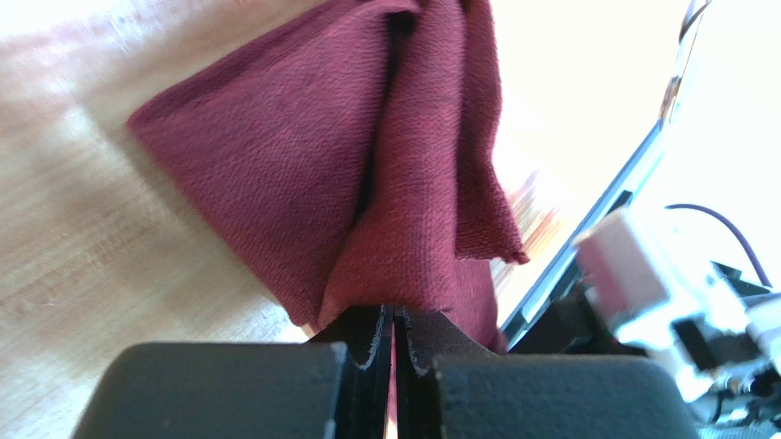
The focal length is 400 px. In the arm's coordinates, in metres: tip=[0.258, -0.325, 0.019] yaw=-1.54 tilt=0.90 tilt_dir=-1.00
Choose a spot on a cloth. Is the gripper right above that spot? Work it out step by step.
Cloth: at (318, 141)
Where the gripper would land: (371, 261)
Gap right in the picture ≈ -0.029 m
Gap up in the picture ≈ 0.056 m
Picture right, in the arm's axes = (cos(yaw), sin(yaw)) = (cos(-1.54), sin(-1.54)) = (0.031, -1.000)
Picture up, in the arm's axes = (-sin(yaw), cos(yaw)) = (1.000, 0.031)
Move = gap right × picture right + gap up × picture up = -0.029 × (0.031, -1.000) + 0.056 × (1.000, 0.031) = (0.055, 0.031) m
Goal = tip + move = (0.258, -0.325) + (0.055, 0.031) = (0.313, -0.294) m
Length of the move = √(0.055² + 0.031²) = 0.063 m
Lined up (within 0.02 m)? 0.063 ≥ 0.02, so no
